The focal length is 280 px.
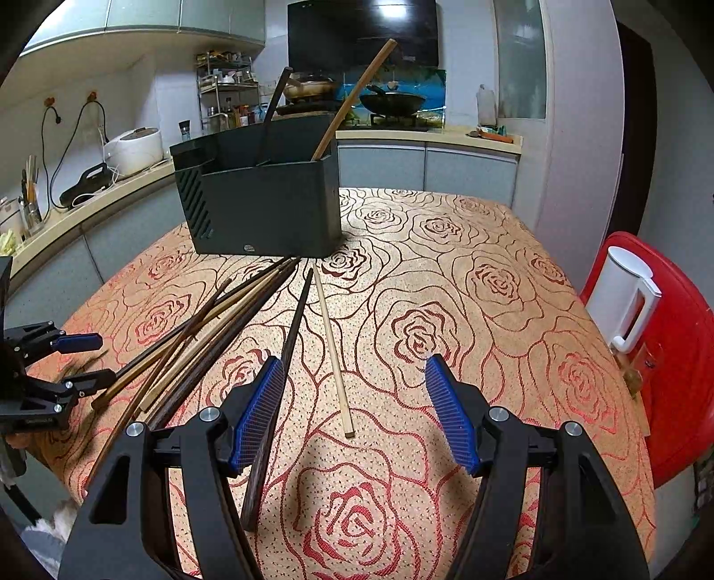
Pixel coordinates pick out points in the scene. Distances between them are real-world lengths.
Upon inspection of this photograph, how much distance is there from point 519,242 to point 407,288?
219 millimetres

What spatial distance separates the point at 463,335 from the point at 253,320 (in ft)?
0.59

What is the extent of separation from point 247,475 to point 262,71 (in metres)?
2.01

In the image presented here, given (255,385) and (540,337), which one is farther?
(540,337)

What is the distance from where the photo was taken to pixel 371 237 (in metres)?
0.36

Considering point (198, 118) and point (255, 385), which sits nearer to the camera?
point (255, 385)

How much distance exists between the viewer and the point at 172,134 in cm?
97.2

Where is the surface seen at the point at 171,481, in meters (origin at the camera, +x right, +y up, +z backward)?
(-0.113, -0.116, -0.110)

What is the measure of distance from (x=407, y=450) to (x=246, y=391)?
0.10 metres

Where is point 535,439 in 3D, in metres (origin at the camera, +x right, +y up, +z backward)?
(0.057, -0.047, -0.064)

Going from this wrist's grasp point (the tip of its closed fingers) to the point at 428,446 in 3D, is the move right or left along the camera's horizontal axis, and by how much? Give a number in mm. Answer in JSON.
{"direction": "right", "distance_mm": 42}

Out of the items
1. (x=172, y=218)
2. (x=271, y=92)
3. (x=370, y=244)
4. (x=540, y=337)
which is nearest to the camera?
(x=540, y=337)

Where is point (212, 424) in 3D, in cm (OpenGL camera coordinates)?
(-4.2, -3.9, -6.7)

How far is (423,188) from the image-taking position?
1.05 metres

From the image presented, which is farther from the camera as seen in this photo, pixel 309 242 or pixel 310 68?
pixel 310 68

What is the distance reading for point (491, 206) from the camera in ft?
1.56

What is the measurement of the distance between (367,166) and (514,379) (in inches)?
41.87

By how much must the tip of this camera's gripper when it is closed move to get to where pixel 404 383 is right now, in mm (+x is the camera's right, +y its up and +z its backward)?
(32, -25, -47)

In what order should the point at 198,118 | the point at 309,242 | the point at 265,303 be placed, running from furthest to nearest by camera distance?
the point at 198,118, the point at 309,242, the point at 265,303

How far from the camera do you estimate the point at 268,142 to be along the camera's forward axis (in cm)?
28.0

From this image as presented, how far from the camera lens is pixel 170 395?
16.0 centimetres

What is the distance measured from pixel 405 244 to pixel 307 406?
24.1 cm

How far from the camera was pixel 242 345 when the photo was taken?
20.8cm

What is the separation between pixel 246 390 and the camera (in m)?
0.09

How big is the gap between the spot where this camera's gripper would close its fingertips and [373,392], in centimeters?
5.3

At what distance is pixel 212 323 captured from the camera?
0.753ft

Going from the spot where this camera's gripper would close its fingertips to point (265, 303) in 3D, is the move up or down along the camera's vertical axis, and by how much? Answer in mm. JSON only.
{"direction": "up", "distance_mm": 27}
